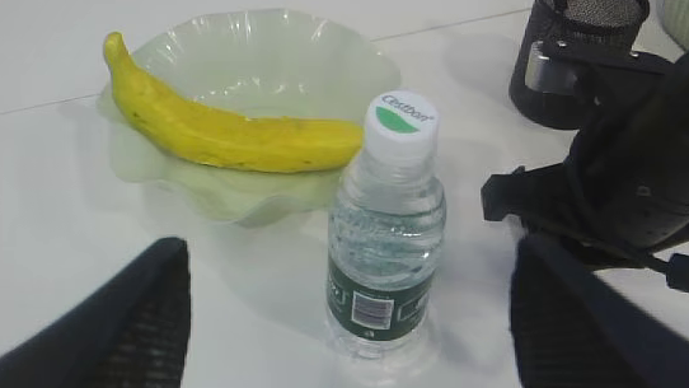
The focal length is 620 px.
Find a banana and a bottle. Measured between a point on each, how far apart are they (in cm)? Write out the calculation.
Banana: pixel (200, 132), depth: about 45.3 cm
Bottle: pixel (388, 213), depth: about 29.1 cm
Offset in the image plane: about 12.8 cm
Depth offset = 45.3 - 29.1 = 16.2 cm
Total distance = sqrt(offset in the image plane^2 + depth offset^2) = sqrt(12.8^2 + 16.2^2) = 20.6 cm
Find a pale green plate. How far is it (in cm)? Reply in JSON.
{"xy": [267, 62], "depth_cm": 53.4}
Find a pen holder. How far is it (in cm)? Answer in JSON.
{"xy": [607, 12], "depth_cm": 51.1}
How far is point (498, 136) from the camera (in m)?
0.514
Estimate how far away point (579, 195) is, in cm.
33.0
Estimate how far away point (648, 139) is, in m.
0.286
